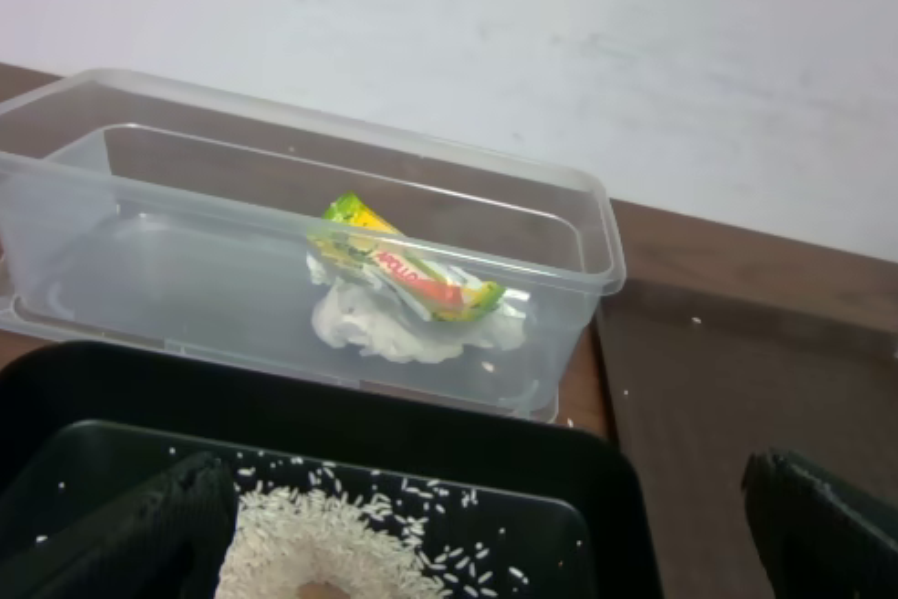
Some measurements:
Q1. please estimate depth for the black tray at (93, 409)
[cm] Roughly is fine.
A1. 27 cm

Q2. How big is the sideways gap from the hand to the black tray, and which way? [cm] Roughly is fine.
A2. left: 18 cm

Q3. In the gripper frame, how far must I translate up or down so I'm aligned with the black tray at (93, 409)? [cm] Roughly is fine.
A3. down: 10 cm

